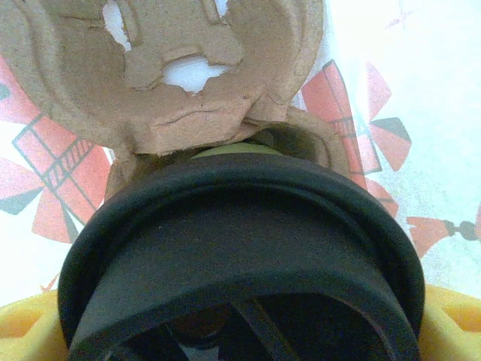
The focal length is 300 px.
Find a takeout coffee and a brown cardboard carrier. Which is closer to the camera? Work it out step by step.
Takeout coffee: at (241, 226), depth ≈ 6.0 cm
Brown cardboard carrier: at (173, 83), depth ≈ 12.5 cm
Depths: 6.0 < 12.5
Answer: takeout coffee
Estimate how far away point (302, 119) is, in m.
0.11
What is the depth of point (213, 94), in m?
0.11
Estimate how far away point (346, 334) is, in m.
0.07
